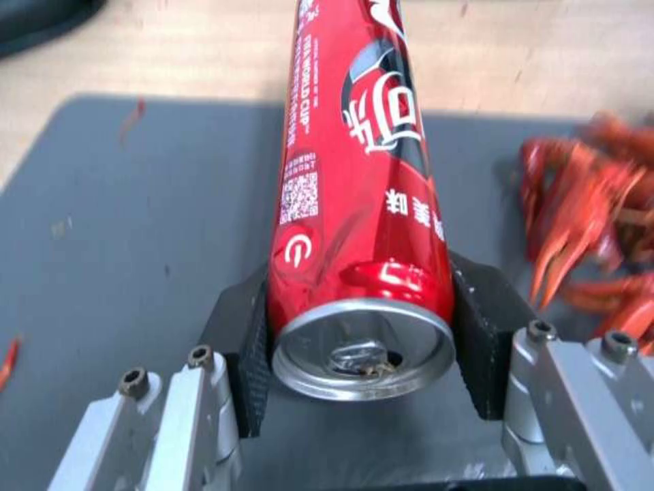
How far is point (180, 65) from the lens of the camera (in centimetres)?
28.1

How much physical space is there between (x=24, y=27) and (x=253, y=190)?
22.8 centimetres

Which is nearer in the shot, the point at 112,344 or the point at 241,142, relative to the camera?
the point at 112,344

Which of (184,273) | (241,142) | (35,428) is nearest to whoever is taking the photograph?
(35,428)

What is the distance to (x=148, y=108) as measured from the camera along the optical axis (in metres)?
0.249

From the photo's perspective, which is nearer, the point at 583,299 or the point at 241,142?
the point at 583,299

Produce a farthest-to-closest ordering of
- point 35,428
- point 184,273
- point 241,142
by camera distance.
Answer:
point 241,142 > point 184,273 > point 35,428

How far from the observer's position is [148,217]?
19.5cm

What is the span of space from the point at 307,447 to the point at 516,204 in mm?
158

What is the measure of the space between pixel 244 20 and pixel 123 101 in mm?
135

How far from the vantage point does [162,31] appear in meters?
0.310

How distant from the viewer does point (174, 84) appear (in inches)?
10.50

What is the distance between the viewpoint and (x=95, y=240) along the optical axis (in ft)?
0.610

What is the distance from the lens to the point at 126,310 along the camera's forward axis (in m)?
0.165

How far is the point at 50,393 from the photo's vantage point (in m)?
0.144

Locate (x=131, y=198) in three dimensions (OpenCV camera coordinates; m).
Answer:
(-0.120, -0.024, 0.202)

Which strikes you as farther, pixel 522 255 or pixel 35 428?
pixel 522 255

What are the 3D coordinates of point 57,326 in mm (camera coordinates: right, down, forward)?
(-130, 28, 159)

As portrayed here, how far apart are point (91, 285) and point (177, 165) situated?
77mm

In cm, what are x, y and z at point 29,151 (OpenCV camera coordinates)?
(-19.9, -5.0, 22.1)

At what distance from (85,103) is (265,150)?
148 millimetres

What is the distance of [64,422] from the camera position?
138mm

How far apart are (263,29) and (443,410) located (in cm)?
29.6
